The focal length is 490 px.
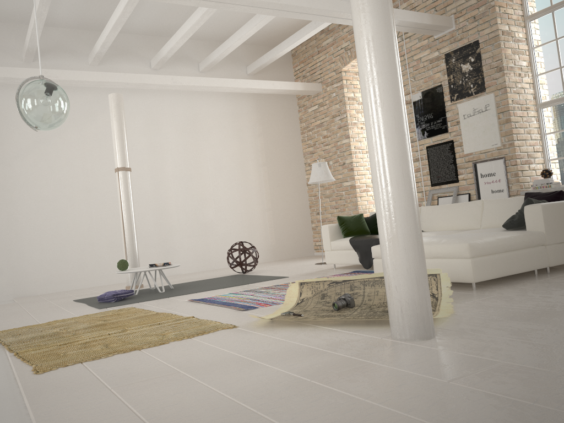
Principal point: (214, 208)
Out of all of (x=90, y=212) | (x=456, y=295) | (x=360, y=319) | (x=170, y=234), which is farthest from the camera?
(x=170, y=234)

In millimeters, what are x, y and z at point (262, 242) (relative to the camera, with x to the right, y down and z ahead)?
(1042, 720, 10510)

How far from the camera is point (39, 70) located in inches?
311

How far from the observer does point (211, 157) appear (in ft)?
33.3

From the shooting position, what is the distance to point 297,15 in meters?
6.54

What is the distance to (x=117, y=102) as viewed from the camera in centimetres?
778

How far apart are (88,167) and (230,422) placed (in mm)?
7684

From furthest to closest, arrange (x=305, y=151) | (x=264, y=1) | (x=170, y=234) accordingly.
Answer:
1. (x=305, y=151)
2. (x=170, y=234)
3. (x=264, y=1)

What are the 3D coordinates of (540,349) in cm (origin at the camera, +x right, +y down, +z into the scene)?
(157, 68, 236)

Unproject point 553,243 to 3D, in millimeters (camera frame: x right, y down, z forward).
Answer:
(3209, 323, 4641)

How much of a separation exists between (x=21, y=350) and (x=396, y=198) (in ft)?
9.39

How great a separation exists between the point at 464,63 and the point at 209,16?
397cm

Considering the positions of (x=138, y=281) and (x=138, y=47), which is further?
(x=138, y=47)

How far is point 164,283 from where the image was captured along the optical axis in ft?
26.0

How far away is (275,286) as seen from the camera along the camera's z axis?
601 cm

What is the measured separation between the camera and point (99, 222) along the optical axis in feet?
29.5

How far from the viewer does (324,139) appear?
10495mm

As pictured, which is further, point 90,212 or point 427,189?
point 90,212

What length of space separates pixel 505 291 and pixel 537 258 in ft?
2.64

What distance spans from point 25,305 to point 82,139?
11.0ft

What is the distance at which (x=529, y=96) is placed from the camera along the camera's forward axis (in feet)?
23.5

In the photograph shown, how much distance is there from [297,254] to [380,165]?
26.9 ft

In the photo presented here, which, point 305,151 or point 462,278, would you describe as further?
point 305,151
